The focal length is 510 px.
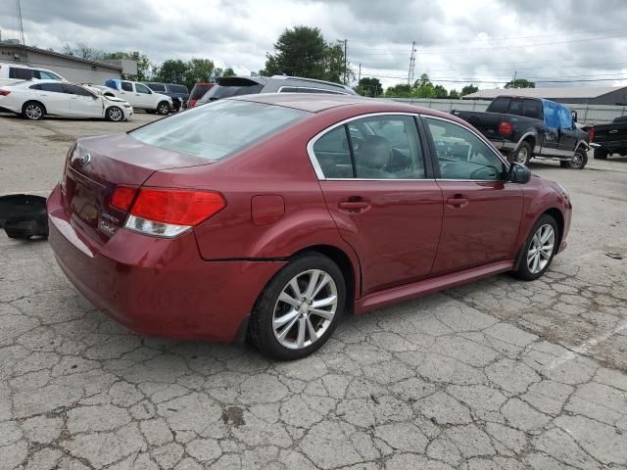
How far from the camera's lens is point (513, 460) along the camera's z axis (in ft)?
8.00

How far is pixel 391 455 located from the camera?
2.39m

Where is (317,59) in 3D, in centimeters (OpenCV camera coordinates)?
(63, -2525, 7338)

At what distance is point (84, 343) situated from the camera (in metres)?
3.10

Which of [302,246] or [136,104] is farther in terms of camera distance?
[136,104]

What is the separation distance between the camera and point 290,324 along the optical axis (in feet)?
9.81

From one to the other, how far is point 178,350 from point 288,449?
1097 mm

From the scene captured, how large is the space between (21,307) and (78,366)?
953mm

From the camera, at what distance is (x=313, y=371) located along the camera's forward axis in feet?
9.93

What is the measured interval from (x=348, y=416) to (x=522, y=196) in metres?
2.66

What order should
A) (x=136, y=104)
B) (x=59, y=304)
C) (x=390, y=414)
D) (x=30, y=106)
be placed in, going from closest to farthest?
(x=390, y=414) → (x=59, y=304) → (x=30, y=106) → (x=136, y=104)

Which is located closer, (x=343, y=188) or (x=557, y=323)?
(x=343, y=188)

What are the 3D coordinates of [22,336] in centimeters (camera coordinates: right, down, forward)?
(-178, 62, 312)

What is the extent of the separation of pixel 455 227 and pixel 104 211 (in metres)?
2.39

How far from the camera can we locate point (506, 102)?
1386 centimetres

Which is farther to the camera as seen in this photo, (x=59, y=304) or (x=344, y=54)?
(x=344, y=54)

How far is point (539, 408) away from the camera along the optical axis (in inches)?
113

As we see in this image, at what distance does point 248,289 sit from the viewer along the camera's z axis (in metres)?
2.70

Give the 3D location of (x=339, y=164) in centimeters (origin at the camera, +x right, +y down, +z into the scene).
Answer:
(16, -43, 312)

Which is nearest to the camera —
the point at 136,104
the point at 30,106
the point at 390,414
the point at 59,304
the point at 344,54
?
the point at 390,414

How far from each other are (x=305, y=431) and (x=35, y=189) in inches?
235

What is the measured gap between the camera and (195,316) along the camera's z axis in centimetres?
261

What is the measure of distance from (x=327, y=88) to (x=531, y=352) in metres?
7.21
